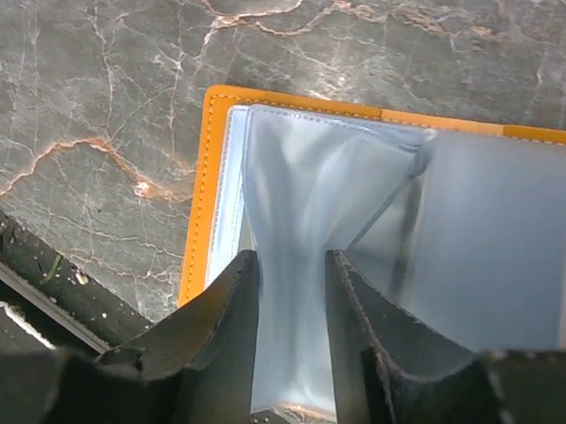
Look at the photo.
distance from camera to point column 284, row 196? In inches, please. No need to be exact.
6
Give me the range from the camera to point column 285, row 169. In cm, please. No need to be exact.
15
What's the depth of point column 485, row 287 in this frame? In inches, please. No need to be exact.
5
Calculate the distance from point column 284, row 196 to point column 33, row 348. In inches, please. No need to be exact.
5
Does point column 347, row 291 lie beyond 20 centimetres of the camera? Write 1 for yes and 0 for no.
0
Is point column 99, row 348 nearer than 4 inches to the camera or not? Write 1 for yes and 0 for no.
0
